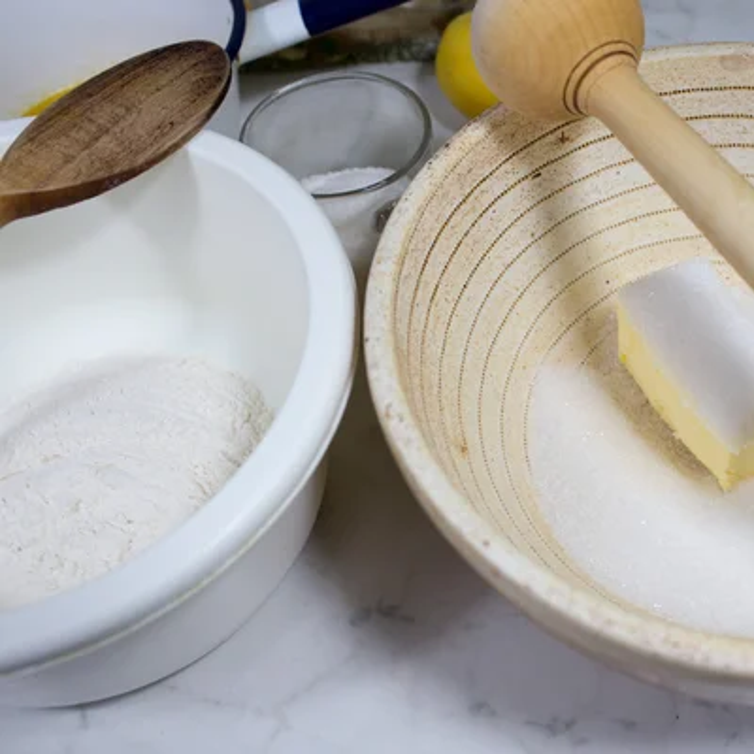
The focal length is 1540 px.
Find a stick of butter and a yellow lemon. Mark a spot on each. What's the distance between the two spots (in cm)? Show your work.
Stick of butter: at (713, 372), depth ≈ 68.4 cm
Yellow lemon: at (460, 70), depth ≈ 81.9 cm
Difference across the image ≈ 20.2 cm
Depth difference = 81.9 - 68.4 = 13.5 cm
Straight-line distance = √(difference across the image² + depth difference²) = √(20.2² + 13.5²) = 24.3 cm
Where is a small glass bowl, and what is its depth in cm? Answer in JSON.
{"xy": [345, 147], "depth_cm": 86.4}
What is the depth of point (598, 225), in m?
0.736
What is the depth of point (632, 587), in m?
0.654
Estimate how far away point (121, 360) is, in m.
0.752
